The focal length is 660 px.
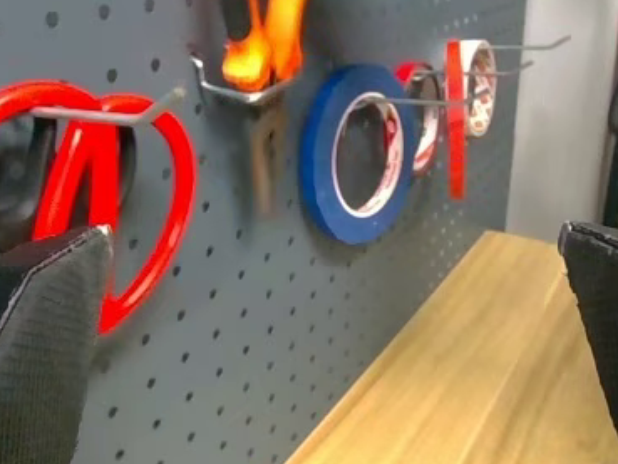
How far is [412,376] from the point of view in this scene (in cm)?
50.7

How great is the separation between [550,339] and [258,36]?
39.0cm

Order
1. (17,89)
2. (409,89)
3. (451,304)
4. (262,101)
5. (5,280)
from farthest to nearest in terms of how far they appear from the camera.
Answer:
1. (451,304)
2. (409,89)
3. (262,101)
4. (17,89)
5. (5,280)

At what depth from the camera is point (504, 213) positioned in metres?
0.79

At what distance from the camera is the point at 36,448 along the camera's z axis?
0.07m

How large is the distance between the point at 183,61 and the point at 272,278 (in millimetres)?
144

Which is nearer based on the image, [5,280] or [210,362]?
[5,280]

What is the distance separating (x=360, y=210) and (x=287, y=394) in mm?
127

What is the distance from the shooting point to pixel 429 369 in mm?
515

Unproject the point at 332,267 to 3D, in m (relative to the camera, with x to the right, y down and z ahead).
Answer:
(0.015, 0.023, 0.431)

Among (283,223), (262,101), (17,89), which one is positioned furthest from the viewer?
(283,223)

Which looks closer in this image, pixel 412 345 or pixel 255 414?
pixel 255 414

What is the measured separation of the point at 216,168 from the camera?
305 mm

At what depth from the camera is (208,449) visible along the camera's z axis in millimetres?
361

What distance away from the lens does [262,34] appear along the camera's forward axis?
278mm

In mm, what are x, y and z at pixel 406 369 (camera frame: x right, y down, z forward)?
(73, 105, 515)

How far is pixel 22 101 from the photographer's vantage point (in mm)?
180

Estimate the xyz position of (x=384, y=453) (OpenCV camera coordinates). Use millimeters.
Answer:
(48, 143, 437)

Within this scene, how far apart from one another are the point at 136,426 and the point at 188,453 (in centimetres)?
5.1

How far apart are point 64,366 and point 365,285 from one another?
40.9 centimetres

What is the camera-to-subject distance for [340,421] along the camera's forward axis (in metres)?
0.46

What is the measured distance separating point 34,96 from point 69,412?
124mm

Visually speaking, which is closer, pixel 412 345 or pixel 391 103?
pixel 391 103
